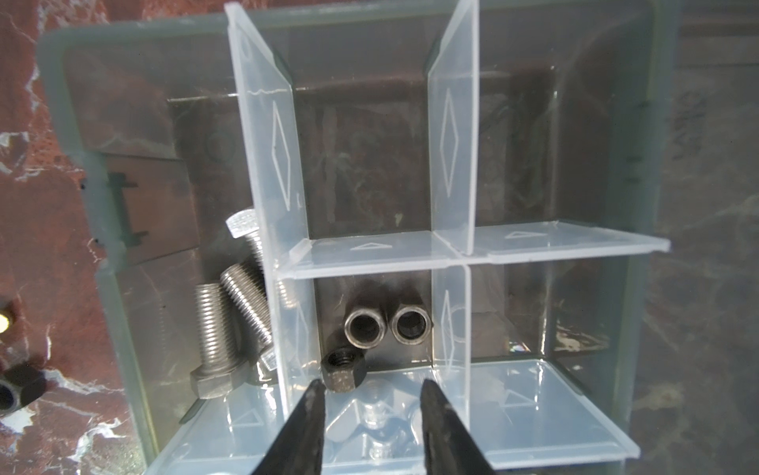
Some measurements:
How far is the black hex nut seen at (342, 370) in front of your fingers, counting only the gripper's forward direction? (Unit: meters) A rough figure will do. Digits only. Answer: 0.03
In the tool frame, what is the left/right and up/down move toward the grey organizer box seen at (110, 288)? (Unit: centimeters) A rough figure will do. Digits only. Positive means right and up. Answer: [-10, 3]
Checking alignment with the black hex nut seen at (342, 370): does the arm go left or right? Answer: left
